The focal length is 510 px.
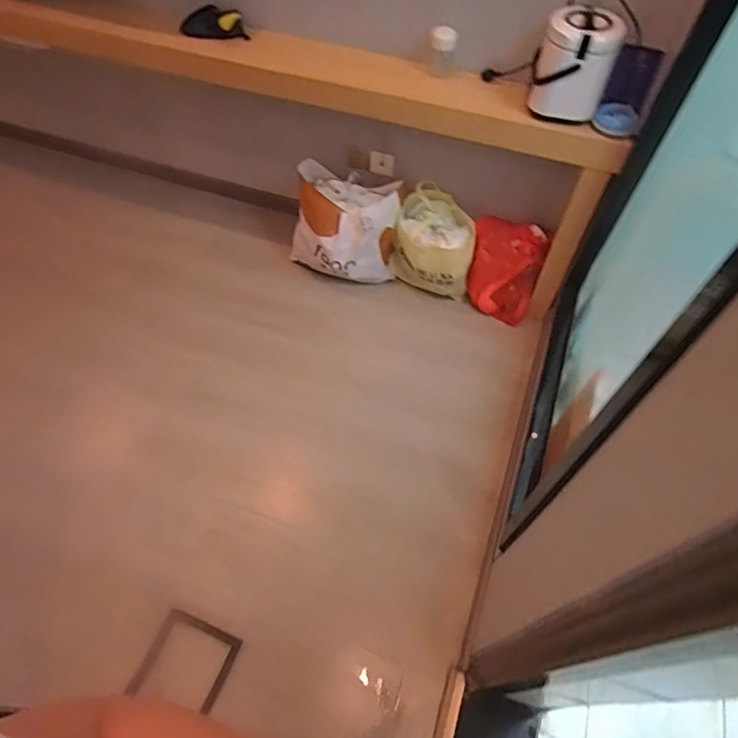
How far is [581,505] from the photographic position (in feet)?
3.72

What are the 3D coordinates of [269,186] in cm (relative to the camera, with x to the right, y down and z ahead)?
(-37.9, -69.5, 196.0)

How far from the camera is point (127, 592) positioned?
185.4 centimetres

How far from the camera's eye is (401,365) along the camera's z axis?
2.06 m

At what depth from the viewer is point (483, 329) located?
190.5 centimetres

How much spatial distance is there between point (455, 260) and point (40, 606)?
5.753 ft

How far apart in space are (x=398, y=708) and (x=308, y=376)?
1.26m

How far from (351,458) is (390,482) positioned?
0.625ft

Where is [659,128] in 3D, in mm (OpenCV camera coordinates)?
(655, -542, 1157)

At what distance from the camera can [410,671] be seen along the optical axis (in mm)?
1306

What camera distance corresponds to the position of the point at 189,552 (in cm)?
199.6

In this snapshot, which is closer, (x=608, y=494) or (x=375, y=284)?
(x=608, y=494)

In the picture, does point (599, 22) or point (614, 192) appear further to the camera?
point (614, 192)

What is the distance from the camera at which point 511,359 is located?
184.1cm

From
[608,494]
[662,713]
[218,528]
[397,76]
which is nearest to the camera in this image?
[608,494]

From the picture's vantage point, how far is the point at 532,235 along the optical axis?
1.69 meters

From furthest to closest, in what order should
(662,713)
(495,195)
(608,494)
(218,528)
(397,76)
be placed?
(218,528)
(495,195)
(397,76)
(662,713)
(608,494)

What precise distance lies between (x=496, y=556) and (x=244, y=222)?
5.123 ft

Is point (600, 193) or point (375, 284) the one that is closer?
point (600, 193)

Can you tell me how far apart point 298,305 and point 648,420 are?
1417 mm

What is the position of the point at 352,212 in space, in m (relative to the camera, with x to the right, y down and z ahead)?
(-0.055, -0.517, 1.697)

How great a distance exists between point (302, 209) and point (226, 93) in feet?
1.46

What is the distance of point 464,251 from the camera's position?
1.73 meters
